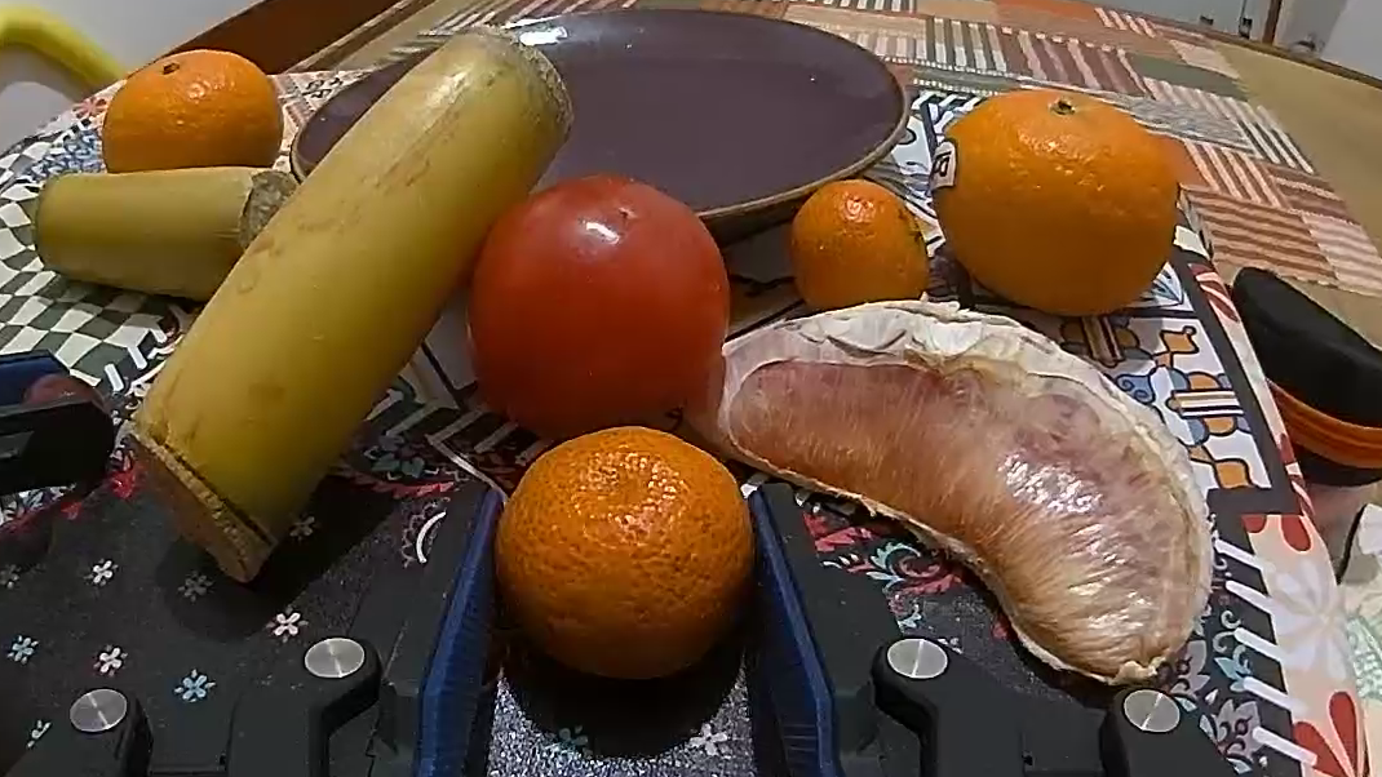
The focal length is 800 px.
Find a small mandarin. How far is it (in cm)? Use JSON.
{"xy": [623, 550], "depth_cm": 9.8}
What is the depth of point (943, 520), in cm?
12.5
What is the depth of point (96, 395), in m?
0.16
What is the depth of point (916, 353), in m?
0.14
